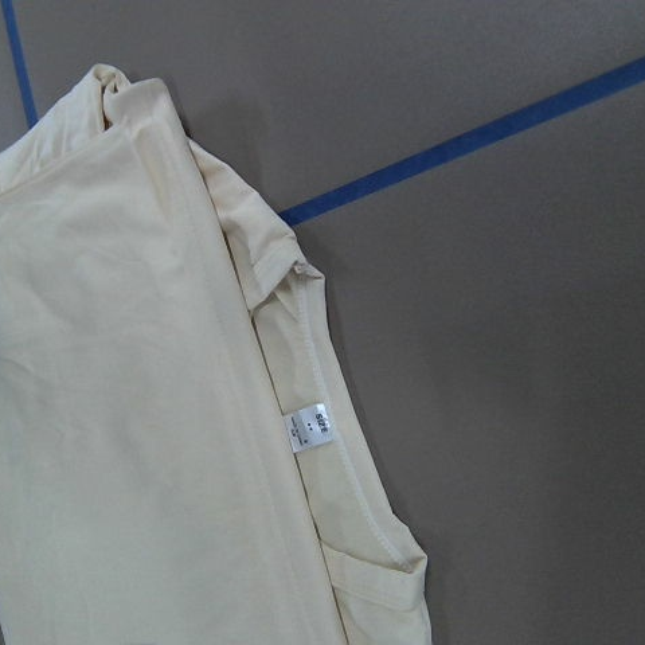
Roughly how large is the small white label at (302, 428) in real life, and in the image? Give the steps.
True span ≈ 2.3 cm
Endpoints: (288, 434), (328, 420)
Apparent span = √((328 - 288)² + (434 - 420)²) = 42 px
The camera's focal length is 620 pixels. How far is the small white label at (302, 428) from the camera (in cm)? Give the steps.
Depth = focal length × true span / apparent span = 620 × 2.3 / 42 = 34.0 cm
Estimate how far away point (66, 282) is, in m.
0.41
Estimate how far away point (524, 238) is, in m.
0.29
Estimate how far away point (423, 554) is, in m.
0.30
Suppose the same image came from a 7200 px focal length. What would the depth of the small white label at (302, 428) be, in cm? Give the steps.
Depth = focal length × true span / apparent span = 7200 × 2.3 / 42 = 394.3 cm
